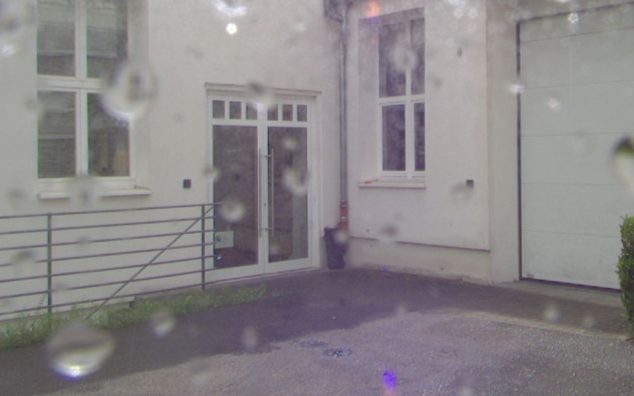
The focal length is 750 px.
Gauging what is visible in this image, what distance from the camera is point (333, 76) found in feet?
37.5

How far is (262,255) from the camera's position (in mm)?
10803

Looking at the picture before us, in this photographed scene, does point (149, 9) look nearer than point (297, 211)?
Yes

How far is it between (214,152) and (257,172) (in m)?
2.59

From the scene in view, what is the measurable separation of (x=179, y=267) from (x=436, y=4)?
4.77 metres

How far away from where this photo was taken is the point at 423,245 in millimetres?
10362

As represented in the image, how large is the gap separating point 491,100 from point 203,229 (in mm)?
4091

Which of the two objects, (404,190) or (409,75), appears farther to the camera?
(409,75)

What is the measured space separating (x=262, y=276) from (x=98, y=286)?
2.41 m

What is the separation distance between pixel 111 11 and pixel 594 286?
699 centimetres

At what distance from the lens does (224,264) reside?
34.0 ft

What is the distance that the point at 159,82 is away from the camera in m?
9.51

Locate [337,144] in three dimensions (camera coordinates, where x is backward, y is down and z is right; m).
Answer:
(-11.51, -0.80, 0.34)

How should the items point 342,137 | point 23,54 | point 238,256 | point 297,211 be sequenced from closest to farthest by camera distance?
point 23,54 → point 342,137 → point 297,211 → point 238,256

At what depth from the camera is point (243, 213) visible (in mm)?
13434

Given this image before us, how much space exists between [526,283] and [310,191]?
11.4ft

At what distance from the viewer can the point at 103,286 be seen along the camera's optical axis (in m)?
9.12

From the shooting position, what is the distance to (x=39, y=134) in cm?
847

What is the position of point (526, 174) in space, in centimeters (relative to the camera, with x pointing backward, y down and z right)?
(-985, -30, 282)

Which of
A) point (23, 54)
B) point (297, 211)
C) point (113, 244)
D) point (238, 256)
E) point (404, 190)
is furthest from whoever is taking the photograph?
point (238, 256)

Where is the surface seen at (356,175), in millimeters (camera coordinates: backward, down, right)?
(-11345, -338, 612)

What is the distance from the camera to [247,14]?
10343 mm
